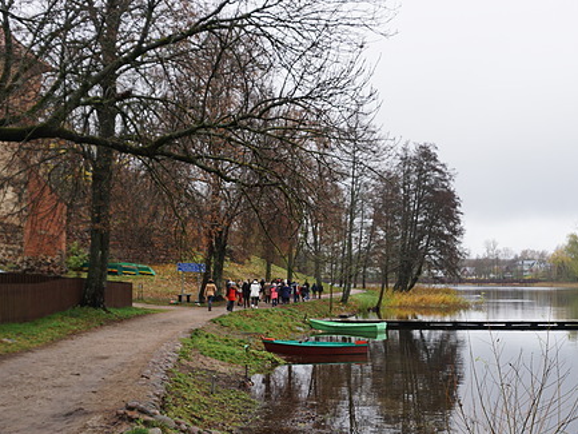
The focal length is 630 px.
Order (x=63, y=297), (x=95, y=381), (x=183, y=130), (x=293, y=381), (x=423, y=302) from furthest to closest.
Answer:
(x=423, y=302), (x=63, y=297), (x=293, y=381), (x=95, y=381), (x=183, y=130)

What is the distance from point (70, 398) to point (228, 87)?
520 centimetres

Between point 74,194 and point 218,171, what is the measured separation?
324 inches

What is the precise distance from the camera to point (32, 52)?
10.3 meters

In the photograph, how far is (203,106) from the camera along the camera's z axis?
8620 mm

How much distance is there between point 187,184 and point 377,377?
1091 cm

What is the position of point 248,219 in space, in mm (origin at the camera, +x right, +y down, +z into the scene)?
(-642, 58, 10812)

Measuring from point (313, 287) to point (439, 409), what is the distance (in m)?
34.8

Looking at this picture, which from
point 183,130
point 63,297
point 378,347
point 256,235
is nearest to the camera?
point 183,130

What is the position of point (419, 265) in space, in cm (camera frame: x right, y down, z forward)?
(1059, 388, 5003)

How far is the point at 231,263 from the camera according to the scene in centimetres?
5423

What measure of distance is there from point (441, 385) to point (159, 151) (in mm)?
11768

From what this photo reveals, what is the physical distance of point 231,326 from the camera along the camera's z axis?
23765mm

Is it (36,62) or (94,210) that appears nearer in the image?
(36,62)

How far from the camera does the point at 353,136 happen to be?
867 centimetres

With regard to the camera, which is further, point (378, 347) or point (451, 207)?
point (451, 207)

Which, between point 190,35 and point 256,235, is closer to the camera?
point 190,35

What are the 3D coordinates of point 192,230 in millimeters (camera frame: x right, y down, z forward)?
(-1714, 263, 11923)

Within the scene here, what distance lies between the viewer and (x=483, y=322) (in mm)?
34573

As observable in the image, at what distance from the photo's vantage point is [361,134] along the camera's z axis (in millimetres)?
9242

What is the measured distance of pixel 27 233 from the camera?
94.5 feet

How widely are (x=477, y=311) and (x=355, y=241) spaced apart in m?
10.7

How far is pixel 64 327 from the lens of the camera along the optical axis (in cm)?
1871
